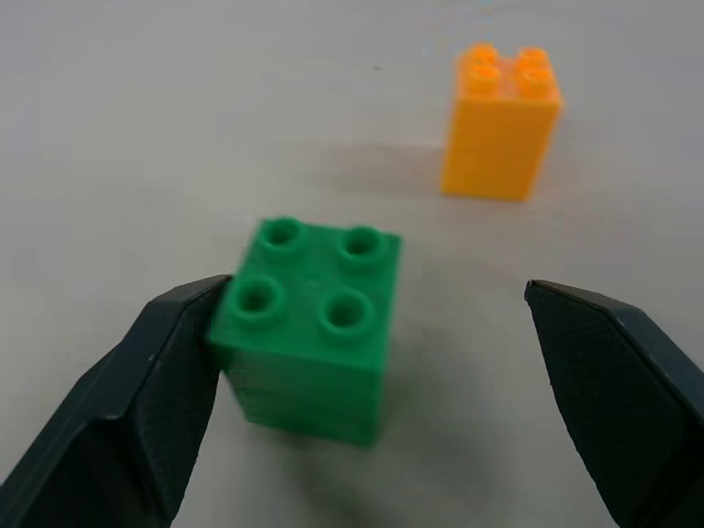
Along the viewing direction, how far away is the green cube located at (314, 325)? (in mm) 79mm.
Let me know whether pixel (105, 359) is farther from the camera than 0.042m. Yes.
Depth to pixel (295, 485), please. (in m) 0.093m.
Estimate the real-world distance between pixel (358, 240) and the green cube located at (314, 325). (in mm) 21mm.
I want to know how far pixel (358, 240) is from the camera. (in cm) 9.0cm.
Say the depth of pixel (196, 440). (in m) 0.074m.
